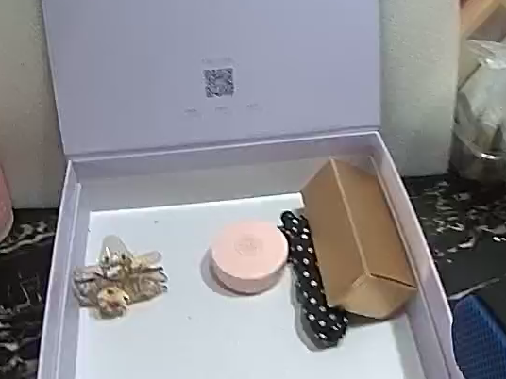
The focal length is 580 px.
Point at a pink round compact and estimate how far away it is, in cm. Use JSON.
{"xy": [245, 255], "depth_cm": 37.1}
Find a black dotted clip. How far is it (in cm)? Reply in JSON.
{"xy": [312, 284], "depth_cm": 34.9}
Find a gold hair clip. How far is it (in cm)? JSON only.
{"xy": [117, 284], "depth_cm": 36.1}
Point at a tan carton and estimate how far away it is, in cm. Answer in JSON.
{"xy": [361, 242], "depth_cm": 33.1}
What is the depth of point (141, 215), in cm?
43.0
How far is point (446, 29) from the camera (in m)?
0.377
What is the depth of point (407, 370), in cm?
31.7
